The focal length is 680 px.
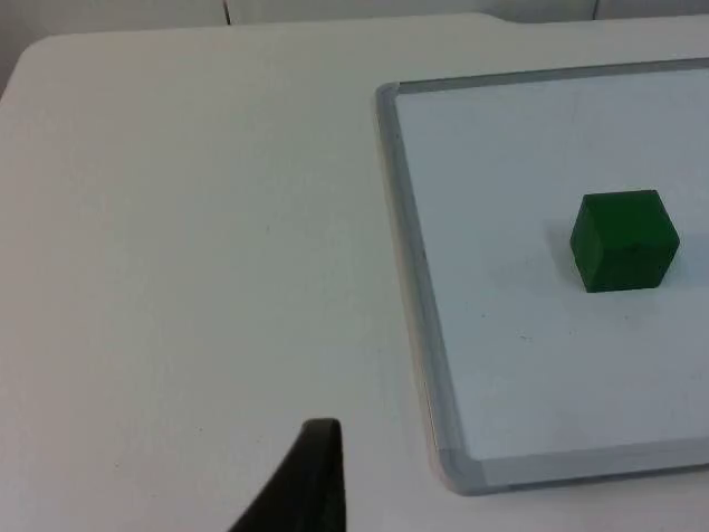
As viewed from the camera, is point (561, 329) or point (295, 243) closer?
point (561, 329)

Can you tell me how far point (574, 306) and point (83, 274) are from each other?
34.8 cm

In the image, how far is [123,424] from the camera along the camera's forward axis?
0.420 m

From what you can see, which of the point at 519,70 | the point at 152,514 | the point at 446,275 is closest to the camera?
the point at 152,514

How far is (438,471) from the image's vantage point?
39.5 cm

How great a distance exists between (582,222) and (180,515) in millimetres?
316

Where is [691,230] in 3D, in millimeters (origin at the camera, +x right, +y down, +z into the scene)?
(250, -26, 510)

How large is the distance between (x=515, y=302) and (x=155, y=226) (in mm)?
275

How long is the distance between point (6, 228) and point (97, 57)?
233 millimetres

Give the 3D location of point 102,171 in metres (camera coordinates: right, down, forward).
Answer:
(-0.208, -0.078, 0.573)

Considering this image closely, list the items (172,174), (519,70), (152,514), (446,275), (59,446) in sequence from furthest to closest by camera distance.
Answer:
(519,70) → (172,174) → (446,275) → (59,446) → (152,514)

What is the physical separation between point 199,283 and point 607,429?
11.34 inches

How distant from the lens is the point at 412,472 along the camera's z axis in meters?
0.395

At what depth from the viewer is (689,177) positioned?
1.796 ft

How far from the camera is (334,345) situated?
0.454 metres

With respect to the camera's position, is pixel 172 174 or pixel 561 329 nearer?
pixel 561 329

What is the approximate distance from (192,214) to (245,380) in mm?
161

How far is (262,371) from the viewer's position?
17.42 inches

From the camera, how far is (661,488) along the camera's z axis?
38.5 cm

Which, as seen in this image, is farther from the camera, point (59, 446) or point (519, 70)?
point (519, 70)

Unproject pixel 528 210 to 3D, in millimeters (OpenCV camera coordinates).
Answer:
(134, -43, 528)

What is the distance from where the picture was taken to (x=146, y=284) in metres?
0.492

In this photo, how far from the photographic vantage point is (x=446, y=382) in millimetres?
431
